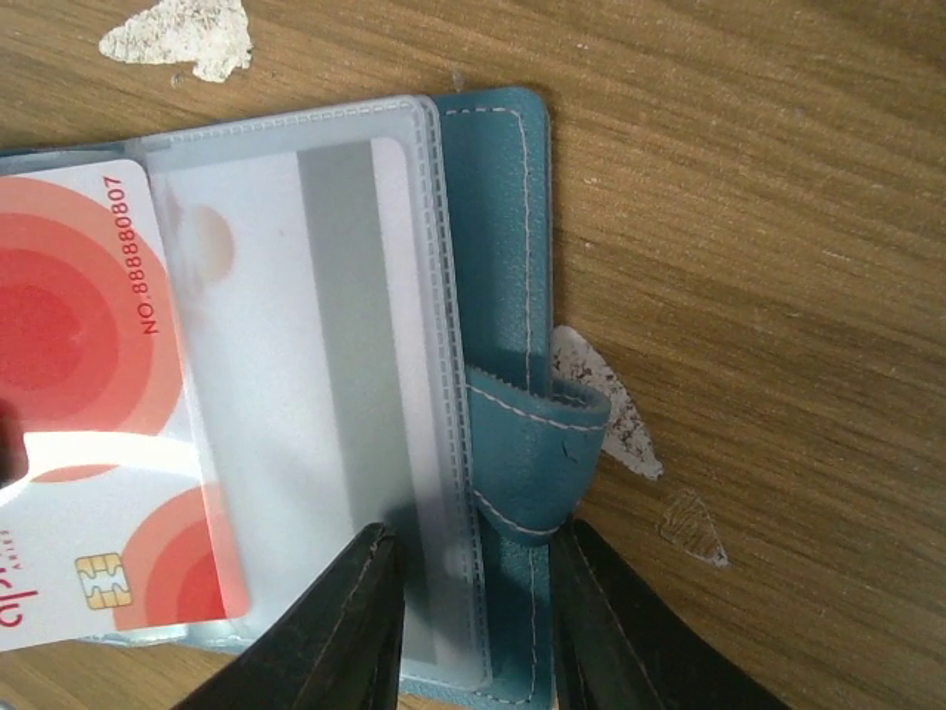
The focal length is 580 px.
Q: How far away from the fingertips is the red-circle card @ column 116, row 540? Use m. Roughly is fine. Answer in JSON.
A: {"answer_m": 0.07}
